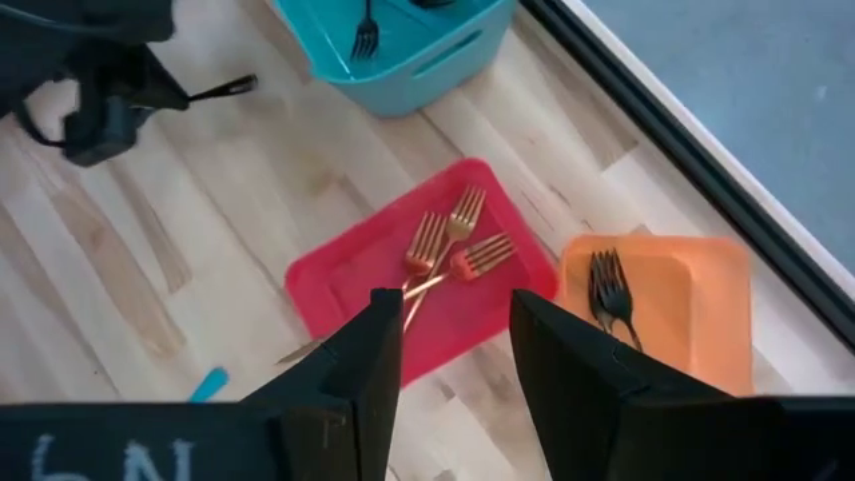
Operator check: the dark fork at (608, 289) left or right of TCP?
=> right
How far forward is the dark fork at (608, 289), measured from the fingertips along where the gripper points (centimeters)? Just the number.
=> 22.5
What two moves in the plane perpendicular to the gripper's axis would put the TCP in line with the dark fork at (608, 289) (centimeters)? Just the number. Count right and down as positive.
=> (14.1, 11.1)
